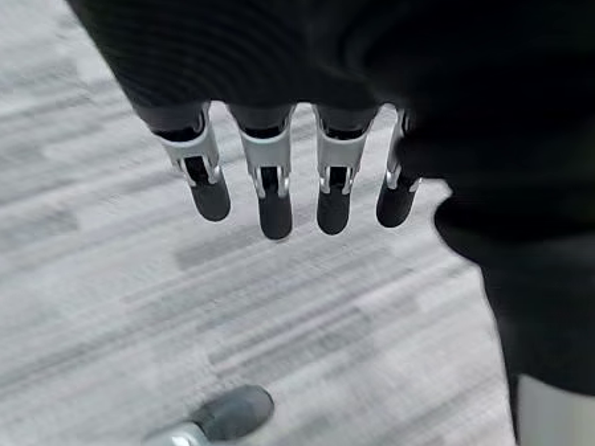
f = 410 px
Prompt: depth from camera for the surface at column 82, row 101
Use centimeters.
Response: 70.3 centimeters

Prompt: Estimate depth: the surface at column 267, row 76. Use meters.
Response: 0.084 meters

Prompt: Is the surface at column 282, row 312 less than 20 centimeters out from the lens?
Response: no

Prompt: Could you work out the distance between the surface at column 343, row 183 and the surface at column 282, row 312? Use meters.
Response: 0.434 meters

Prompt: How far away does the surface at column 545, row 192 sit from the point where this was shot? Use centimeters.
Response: 5.3 centimeters

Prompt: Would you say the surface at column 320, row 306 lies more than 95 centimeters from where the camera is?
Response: no

